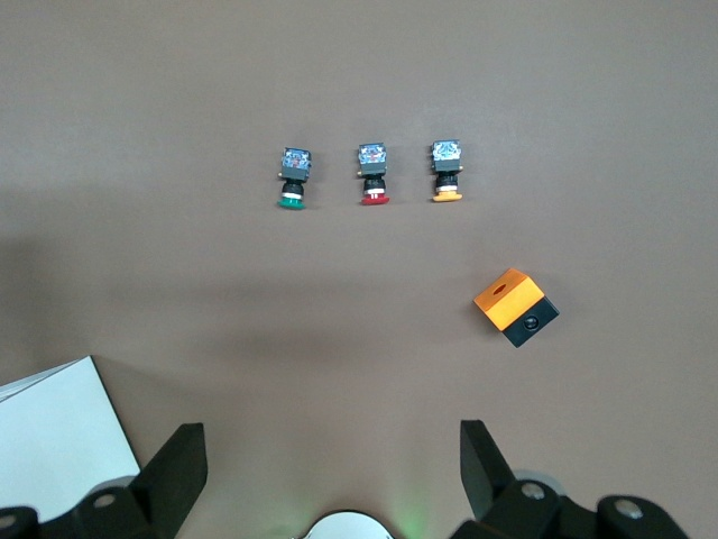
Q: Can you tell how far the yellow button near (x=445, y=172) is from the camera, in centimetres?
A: Looks like 58.2 centimetres.
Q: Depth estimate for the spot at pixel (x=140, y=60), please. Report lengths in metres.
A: Estimated at 0.594 metres.
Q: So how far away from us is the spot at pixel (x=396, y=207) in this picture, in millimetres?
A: 612 millimetres from the camera.
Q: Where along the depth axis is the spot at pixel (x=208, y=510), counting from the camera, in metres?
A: Around 0.710 metres.
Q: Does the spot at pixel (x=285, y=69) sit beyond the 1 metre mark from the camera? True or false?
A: False
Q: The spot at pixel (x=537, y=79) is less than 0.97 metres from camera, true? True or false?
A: True
